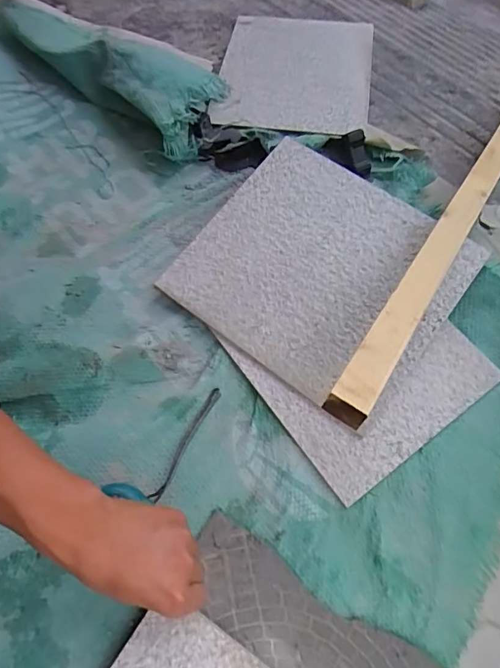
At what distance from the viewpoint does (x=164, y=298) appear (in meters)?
0.591

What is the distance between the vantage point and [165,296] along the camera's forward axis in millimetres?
589

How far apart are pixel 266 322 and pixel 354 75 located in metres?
0.504

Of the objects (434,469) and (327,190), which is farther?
(327,190)

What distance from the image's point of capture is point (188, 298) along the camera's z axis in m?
0.568

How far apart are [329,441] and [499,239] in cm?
37.0

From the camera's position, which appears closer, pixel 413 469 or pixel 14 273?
pixel 413 469

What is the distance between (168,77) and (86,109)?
0.645ft

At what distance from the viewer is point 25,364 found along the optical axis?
21.39 inches

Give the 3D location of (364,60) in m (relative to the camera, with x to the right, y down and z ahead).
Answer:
(0.195, -0.466, 0.788)

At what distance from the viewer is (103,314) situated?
583 millimetres

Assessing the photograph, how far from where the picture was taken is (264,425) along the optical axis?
510 mm

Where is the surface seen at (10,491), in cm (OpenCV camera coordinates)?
(-16.9, 11.2, 32.6)

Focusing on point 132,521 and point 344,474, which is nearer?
point 132,521

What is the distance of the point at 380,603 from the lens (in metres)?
0.435

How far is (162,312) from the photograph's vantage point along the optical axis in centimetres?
58.6

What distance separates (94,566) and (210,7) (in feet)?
4.243

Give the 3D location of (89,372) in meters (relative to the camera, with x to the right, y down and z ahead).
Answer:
(-0.186, 0.045, 0.535)

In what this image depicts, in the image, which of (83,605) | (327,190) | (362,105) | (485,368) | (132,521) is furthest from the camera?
(362,105)

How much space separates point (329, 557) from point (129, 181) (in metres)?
0.593

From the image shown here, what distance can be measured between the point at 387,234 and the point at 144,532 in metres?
0.434

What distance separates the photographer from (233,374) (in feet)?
1.774

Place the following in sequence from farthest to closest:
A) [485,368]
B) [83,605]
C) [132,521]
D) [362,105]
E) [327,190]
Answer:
[362,105] → [327,190] → [485,368] → [83,605] → [132,521]
